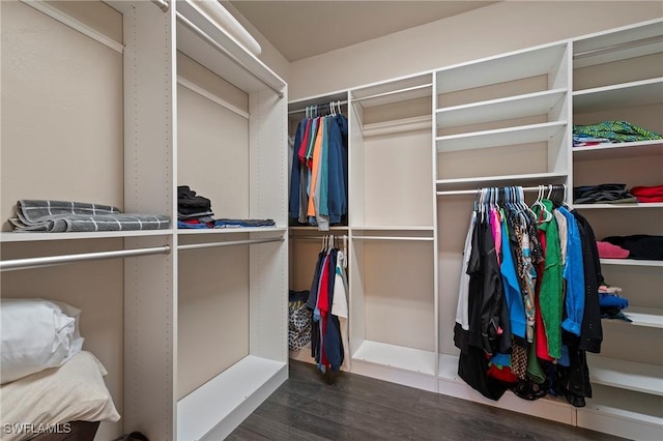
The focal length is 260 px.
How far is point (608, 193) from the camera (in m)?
1.551
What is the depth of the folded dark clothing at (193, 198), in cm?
140.9
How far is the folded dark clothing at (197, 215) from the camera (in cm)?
139.7
